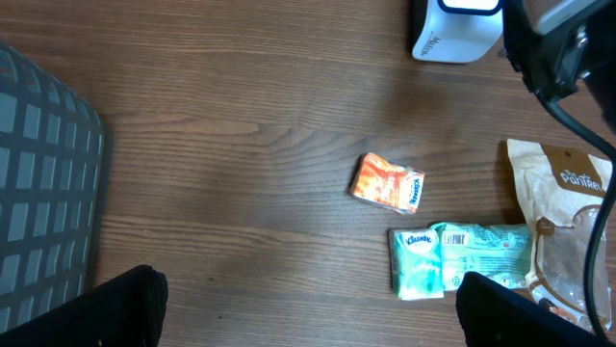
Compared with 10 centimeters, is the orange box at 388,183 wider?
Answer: No.
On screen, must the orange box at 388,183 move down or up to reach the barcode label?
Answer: down
